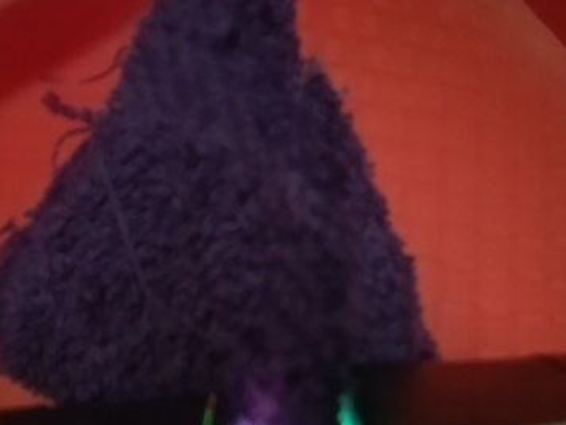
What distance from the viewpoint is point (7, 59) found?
0.343 ft

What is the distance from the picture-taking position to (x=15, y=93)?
10.9 centimetres

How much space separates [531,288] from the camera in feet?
0.37

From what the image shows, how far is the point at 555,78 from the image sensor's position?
0.13 m

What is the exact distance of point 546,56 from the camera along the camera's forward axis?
0.13 meters

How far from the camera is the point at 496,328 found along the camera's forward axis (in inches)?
4.27

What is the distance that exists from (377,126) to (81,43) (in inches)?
2.60

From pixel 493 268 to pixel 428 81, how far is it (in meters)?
0.05

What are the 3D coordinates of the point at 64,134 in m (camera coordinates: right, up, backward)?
(-0.045, 0.016, -0.110)

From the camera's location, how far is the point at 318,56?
0.402 ft

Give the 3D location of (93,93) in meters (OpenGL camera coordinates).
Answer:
(-0.040, 0.025, -0.113)

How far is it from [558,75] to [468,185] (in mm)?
41

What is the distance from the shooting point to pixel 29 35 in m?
0.10

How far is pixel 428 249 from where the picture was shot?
0.367ft

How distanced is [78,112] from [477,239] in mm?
90

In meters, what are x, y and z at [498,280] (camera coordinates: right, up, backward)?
(0.047, -0.015, -0.112)
